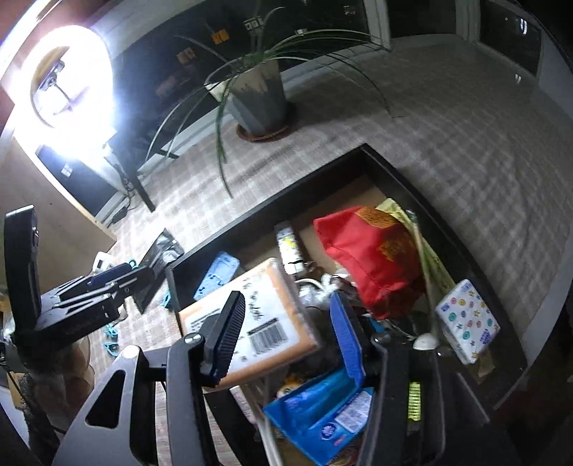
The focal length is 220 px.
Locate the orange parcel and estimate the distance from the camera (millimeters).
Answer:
(265,315), 159 millimeters

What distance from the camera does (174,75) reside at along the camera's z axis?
35.7 cm

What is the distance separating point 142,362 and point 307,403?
121mm

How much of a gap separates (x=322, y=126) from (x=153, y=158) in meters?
0.434

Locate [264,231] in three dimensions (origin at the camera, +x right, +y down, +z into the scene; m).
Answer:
(-0.028, -0.010, 0.287)

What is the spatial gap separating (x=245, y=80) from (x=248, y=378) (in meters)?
0.369

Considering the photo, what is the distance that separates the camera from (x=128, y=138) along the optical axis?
391mm

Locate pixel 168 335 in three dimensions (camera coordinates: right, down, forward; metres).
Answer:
(-0.178, 0.147, 0.277)

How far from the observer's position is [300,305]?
16.0 centimetres

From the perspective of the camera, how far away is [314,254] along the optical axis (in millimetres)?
260

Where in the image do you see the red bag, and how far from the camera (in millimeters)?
[376, 258], 170 millimeters

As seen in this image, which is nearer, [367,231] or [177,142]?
[367,231]

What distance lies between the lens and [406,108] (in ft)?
1.053

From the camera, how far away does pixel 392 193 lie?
0.242 meters

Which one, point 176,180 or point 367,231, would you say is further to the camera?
point 176,180

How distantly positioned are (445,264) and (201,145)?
20.27 inches

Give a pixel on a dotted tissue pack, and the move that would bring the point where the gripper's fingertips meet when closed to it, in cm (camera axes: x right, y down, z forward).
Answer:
(466, 319), offset (16.5, 3.8, 1.1)

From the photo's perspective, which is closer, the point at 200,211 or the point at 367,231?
the point at 367,231

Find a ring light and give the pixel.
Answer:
(68, 82)

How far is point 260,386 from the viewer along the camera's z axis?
16.2 cm

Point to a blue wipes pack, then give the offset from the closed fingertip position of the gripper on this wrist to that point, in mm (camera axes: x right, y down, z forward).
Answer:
[319, 412], offset (23, 90, -8)

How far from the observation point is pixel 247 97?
29.3 cm
